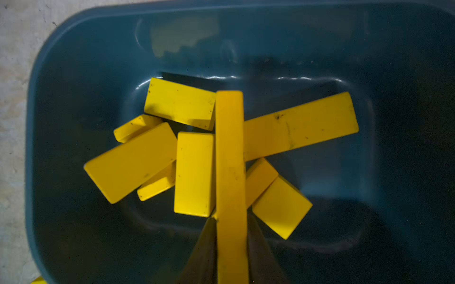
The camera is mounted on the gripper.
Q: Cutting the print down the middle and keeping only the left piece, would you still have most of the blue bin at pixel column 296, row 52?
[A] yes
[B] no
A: B
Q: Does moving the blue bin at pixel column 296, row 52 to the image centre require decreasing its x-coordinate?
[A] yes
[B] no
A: A
